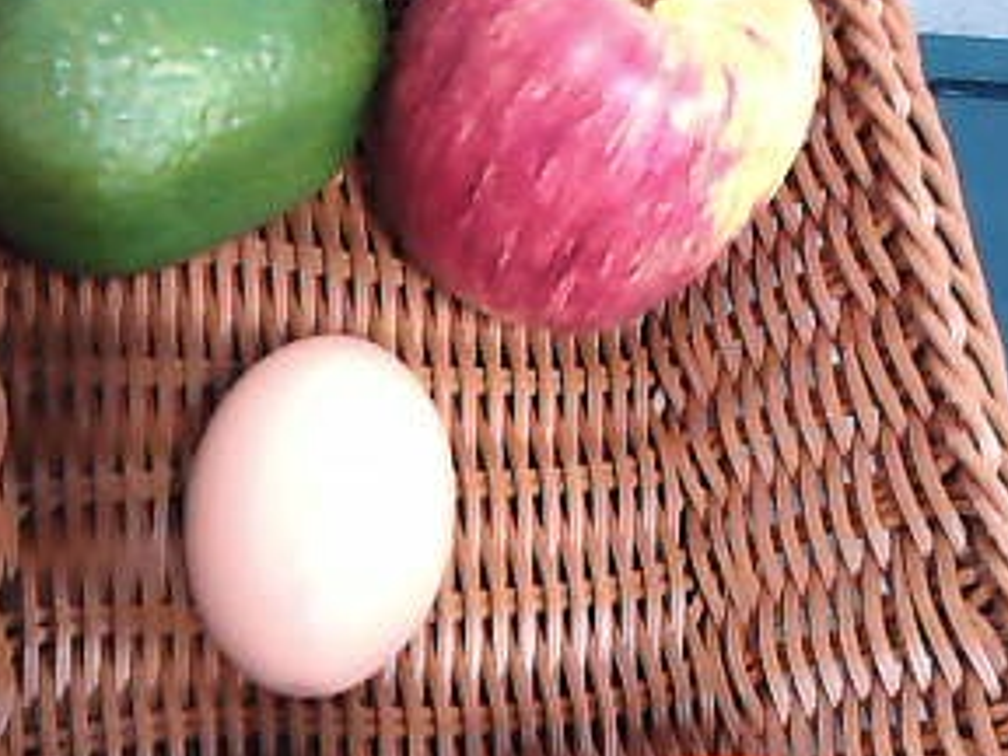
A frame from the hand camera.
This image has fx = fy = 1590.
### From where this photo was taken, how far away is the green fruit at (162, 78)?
24.4 cm

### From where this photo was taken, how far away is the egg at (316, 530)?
24.1 cm

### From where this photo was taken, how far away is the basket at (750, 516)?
29.4 cm

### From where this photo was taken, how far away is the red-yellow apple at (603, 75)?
24.6 cm

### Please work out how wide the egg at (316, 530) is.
4.2 cm

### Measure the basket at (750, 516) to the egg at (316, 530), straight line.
9.6 cm

